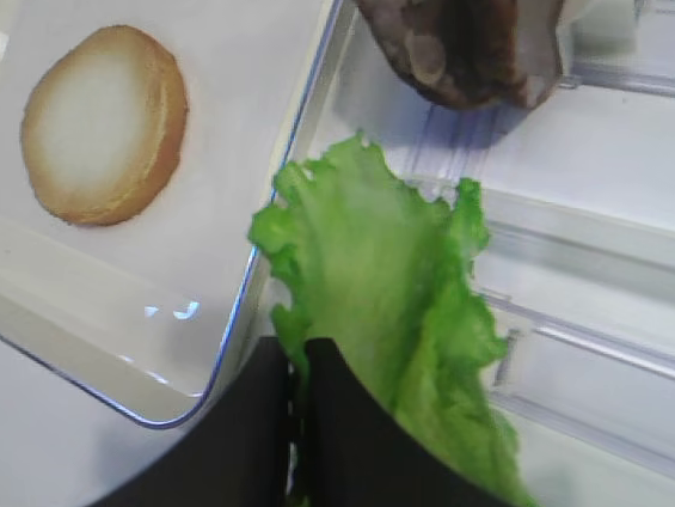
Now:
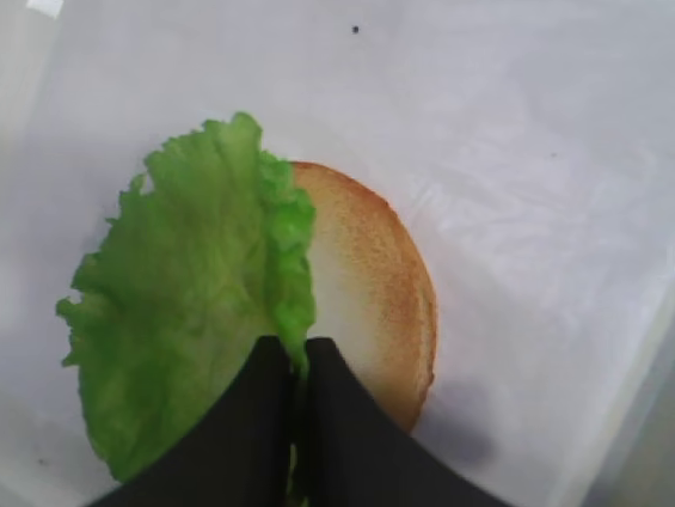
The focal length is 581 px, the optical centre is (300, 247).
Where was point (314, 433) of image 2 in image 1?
on the gripper
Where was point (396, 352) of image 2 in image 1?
[161, 117]
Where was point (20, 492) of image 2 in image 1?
out of view
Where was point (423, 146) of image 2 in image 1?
[195, 14]
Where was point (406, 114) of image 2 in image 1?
out of view
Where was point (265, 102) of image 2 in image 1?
[120, 11]
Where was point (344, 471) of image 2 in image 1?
on the gripper
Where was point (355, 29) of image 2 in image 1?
out of view
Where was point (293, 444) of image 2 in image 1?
on the gripper
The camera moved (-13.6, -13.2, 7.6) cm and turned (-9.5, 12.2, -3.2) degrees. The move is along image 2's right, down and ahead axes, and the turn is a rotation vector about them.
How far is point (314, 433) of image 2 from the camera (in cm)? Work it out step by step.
Match in image 1: it moves with the camera, so can't triangulate
Estimated depth ≈ 9.2 cm
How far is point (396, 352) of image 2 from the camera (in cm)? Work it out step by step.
Match in image 1: (161, 117)
Lens distortion: small
Without the rotation = (161, 117) rotated by (9.5, -12.2, 3.2) degrees = (20, -17)
Parallax in x = 20 − 396 = -376 px
Pixels from centre = 20 − 300 = -280 px
Depth = (focal length × move right − pixels from centre × move ahead) / parallax = (581 × (-13.6) − (-280) × 7.6) / (-376) = (-7901.6 − (-2128)) / (-376) = -5773.6 / (-376) = 15.4 cm
